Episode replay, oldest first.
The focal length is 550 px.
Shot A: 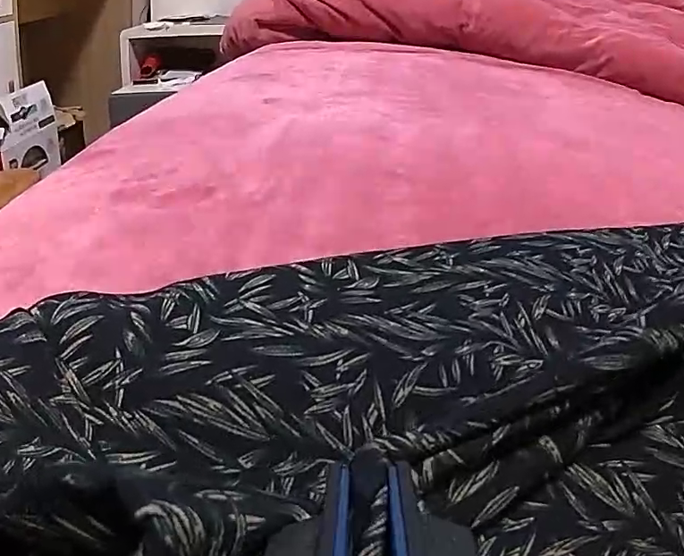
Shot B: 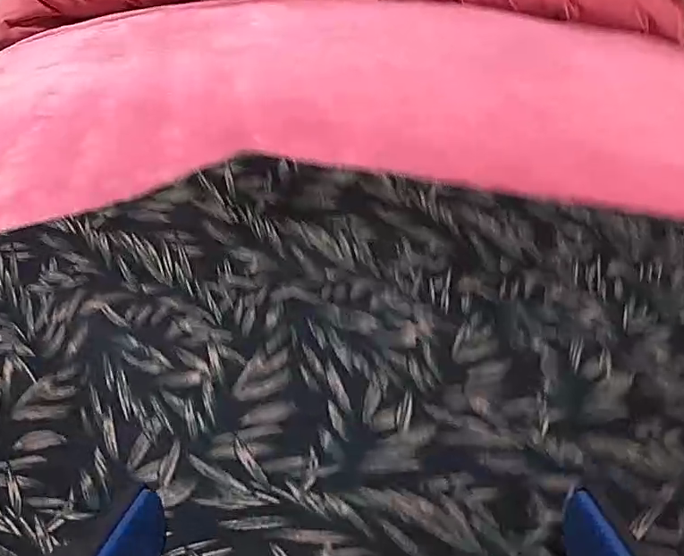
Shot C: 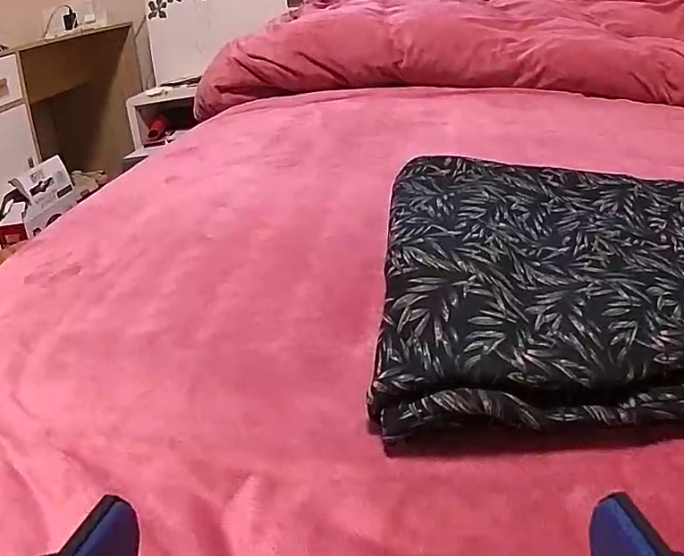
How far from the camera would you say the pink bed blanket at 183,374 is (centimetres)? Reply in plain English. Maybe 29 cm.
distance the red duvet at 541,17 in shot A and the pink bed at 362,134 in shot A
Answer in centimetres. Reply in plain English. About 74 cm, straight-line.
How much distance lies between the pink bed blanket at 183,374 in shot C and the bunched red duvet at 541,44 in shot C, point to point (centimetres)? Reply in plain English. Estimated: 101 cm.
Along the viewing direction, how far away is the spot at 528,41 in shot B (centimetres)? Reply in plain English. Roughly 73 cm from the viewpoint.
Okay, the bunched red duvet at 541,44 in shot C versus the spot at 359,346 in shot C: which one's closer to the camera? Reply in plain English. The spot at 359,346 in shot C, I think.
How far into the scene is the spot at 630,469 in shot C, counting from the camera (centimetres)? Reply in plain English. I'd estimate 20 cm.
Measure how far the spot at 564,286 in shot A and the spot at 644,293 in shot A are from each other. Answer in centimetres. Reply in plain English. Roughly 3 cm in a straight line.
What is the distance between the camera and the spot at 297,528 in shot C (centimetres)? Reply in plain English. About 20 cm.
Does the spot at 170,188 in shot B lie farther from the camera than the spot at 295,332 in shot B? yes
